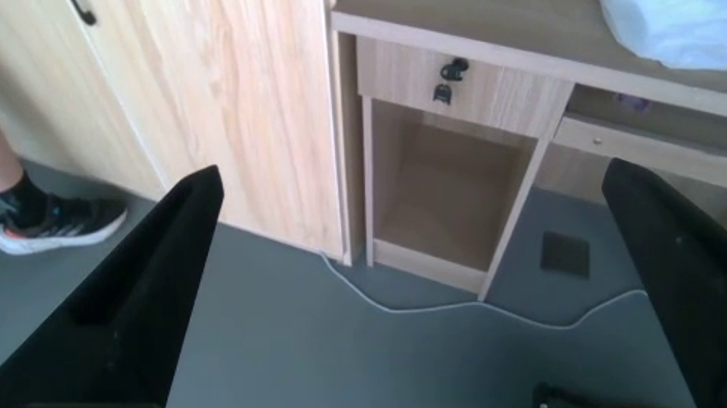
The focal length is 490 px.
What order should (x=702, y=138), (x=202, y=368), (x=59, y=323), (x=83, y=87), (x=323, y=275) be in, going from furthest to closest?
(x=323, y=275) > (x=202, y=368) > (x=83, y=87) > (x=702, y=138) > (x=59, y=323)

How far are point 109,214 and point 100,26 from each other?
55.1cm

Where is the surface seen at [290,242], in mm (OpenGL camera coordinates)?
(-163, -88, -1131)

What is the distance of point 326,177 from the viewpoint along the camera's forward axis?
0.903 m

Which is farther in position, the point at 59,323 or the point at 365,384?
the point at 365,384

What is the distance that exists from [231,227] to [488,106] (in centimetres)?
77.8

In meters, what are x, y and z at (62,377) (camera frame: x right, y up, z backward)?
(-0.045, -0.026, -0.075)

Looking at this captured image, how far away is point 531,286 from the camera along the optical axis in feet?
3.788

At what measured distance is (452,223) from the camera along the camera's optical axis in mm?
1108

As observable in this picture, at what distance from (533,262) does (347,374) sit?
0.512 m

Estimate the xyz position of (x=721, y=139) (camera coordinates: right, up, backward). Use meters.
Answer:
(0.458, 0.082, -0.632)

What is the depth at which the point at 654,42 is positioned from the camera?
549 mm

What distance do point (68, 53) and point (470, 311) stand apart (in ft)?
3.109

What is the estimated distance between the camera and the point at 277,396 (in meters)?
1.007

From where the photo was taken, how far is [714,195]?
116.8 centimetres

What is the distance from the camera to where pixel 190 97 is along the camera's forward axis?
0.853 meters

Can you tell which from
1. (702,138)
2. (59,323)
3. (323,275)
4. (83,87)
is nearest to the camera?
(59,323)

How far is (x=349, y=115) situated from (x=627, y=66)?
0.402m

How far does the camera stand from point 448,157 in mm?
1217

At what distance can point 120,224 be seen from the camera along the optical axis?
121.4 cm

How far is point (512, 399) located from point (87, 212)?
1031 mm

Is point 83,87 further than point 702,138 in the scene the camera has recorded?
Yes

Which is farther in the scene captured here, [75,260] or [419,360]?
[75,260]
